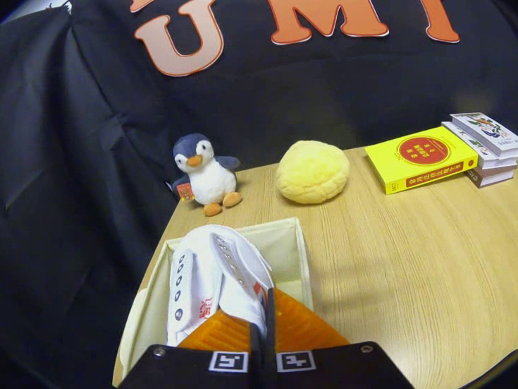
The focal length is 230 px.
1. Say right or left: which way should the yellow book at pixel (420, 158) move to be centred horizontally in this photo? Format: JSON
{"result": "left"}
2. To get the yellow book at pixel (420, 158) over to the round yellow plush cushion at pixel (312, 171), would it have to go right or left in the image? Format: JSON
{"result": "left"}
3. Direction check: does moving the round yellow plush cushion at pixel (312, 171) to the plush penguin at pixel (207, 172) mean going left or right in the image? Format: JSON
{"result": "left"}
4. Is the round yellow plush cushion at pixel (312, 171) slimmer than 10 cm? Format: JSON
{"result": false}
